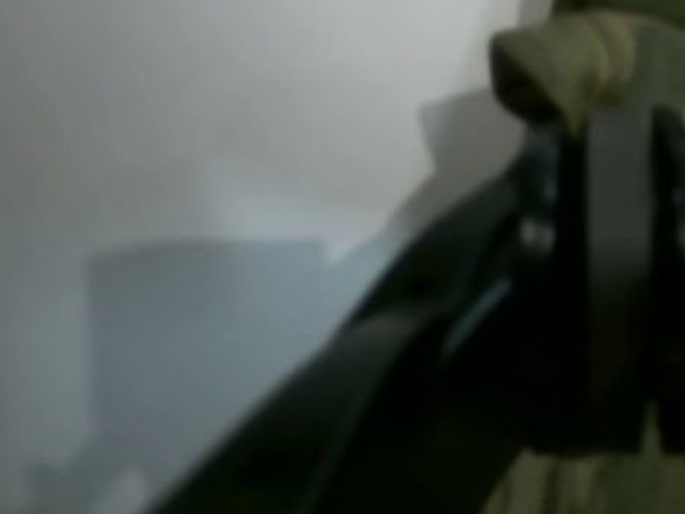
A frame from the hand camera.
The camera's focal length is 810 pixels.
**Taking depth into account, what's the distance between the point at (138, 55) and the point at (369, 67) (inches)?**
1.8 inches

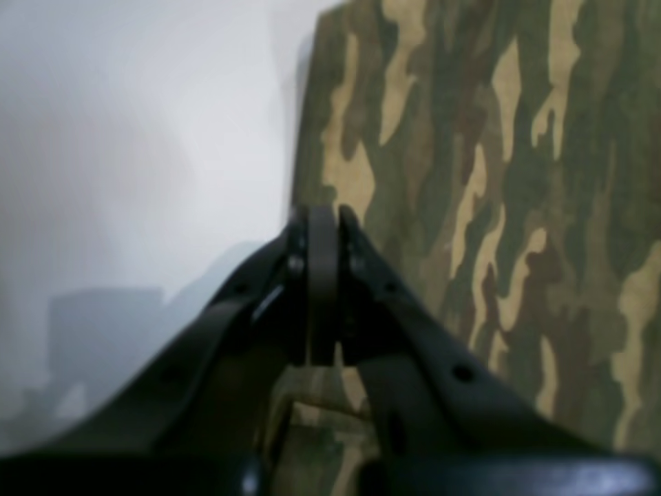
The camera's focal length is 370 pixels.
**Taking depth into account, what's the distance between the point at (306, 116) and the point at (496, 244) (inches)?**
4.1 inches

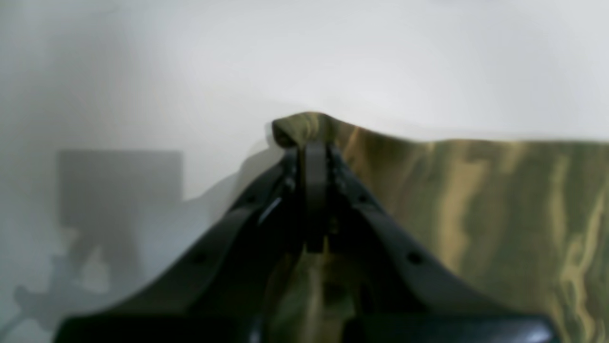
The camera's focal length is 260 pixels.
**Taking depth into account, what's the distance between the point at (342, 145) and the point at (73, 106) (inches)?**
4.7 inches

